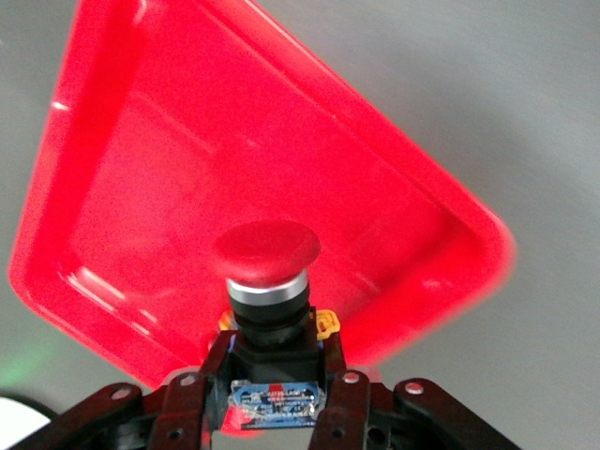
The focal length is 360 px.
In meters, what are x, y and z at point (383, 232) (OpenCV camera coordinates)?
(0.054, 0.003, 0.241)

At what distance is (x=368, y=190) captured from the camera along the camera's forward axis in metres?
0.229

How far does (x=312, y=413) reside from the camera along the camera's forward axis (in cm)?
13.9

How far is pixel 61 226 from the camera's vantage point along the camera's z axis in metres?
0.301

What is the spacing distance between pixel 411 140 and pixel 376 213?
5.1 centimetres

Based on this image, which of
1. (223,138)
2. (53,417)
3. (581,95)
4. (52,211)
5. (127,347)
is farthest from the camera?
(53,417)

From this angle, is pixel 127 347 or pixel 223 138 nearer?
pixel 223 138

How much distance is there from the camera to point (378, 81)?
19.6 cm

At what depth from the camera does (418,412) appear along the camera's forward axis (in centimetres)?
10.0

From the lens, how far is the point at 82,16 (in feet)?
0.625

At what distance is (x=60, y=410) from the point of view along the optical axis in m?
0.494

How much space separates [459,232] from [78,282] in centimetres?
34.0

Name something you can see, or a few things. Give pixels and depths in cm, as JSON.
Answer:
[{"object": "red-capped button", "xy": [269, 250], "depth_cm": 13.6}]

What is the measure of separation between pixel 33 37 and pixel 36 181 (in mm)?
93

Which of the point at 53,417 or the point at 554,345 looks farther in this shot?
the point at 53,417

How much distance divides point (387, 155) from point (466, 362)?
18.8 centimetres

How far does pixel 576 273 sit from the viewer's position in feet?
0.737

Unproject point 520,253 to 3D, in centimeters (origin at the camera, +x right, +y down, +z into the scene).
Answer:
(13.7, 1.5, 22.7)
